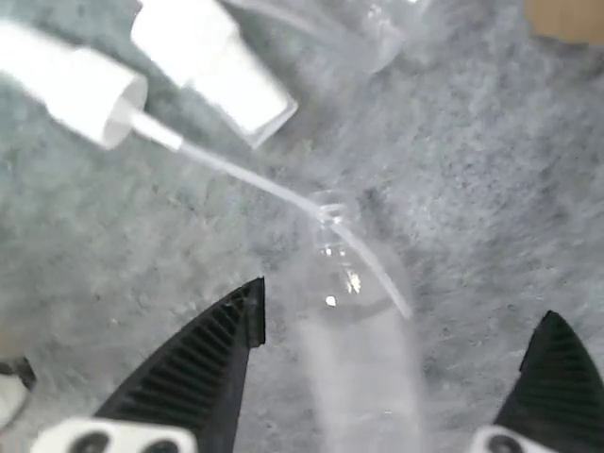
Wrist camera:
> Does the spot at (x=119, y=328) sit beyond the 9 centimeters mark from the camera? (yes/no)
yes
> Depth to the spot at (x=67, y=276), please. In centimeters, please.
approximately 16.2 centimeters
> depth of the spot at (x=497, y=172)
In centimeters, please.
approximately 14.6 centimeters
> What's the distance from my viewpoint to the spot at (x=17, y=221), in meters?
approximately 0.154 meters
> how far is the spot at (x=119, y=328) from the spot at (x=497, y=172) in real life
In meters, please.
approximately 0.155 meters
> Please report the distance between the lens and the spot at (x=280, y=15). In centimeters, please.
approximately 12.9 centimeters
